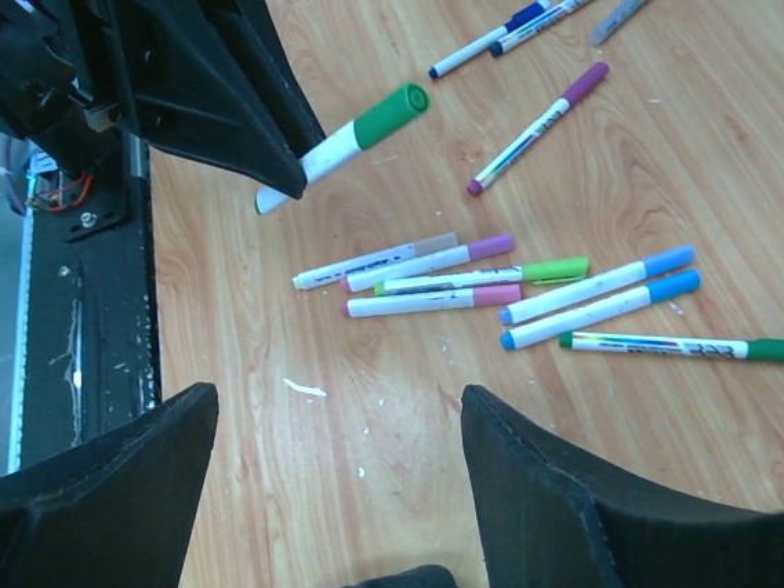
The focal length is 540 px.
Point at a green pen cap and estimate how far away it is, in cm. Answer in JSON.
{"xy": [765, 348], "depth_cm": 29.5}
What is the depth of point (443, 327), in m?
0.362
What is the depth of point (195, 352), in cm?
40.9
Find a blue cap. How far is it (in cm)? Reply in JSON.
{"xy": [678, 283], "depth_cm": 32.2}
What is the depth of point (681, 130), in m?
0.371
